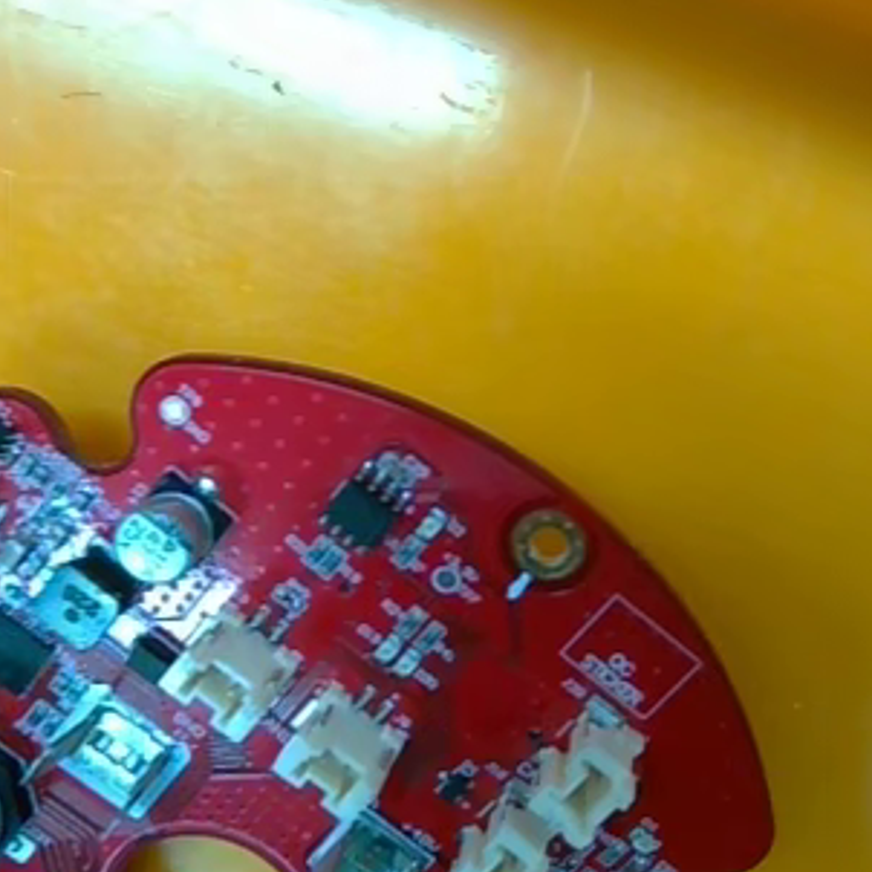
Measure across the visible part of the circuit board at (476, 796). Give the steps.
Real size: about 6.9 cm
Opposite edges: (7, 796), (766, 796)
Size in the image = 766 - 7 = 759 px
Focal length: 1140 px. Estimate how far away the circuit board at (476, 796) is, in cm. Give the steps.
Depth = focal length * real size / size in the image = 1140 * 6.9 / 759 = 10.4 cm
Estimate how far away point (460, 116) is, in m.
0.097
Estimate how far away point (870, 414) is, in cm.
10.5
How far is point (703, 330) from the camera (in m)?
0.102
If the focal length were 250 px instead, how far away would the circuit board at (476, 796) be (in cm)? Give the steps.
Depth = focal length * real size / size in the image = 250 * 6.9 / 759 = 2.3 cm
